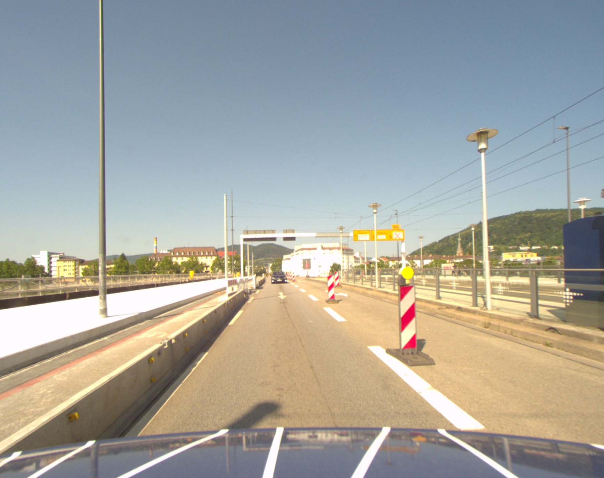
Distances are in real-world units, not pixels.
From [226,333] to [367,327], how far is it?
3756 mm

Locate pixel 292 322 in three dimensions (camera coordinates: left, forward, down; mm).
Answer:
(352, 9355, 2530)

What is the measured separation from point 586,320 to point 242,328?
23.8ft

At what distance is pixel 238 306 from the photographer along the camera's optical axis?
13.1 m

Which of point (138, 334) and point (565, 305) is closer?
point (565, 305)

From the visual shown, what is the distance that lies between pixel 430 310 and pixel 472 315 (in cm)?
179

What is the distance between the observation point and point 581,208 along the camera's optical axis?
1777 centimetres

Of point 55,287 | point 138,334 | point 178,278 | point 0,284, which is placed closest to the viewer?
point 138,334

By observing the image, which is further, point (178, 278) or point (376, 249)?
point (178, 278)

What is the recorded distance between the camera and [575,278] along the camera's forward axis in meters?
5.84

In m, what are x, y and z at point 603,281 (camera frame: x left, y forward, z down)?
(-4.89, 5.50, 0.72)

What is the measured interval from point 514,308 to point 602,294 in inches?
145

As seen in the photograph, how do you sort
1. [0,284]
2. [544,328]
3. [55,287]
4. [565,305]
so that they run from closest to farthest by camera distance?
[565,305]
[544,328]
[0,284]
[55,287]

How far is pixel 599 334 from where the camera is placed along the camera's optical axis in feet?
18.1

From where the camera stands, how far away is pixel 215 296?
67.4 ft

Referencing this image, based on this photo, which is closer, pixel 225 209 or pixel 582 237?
pixel 582 237

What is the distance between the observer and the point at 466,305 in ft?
32.8

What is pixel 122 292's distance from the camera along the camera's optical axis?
2025 cm

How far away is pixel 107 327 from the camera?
26.2 ft

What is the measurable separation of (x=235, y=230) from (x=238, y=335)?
27.1m

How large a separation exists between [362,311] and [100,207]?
920 centimetres

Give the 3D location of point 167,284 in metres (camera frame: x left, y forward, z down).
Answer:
(13.17, 29.13, 4.36)

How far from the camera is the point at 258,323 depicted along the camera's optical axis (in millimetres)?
9346
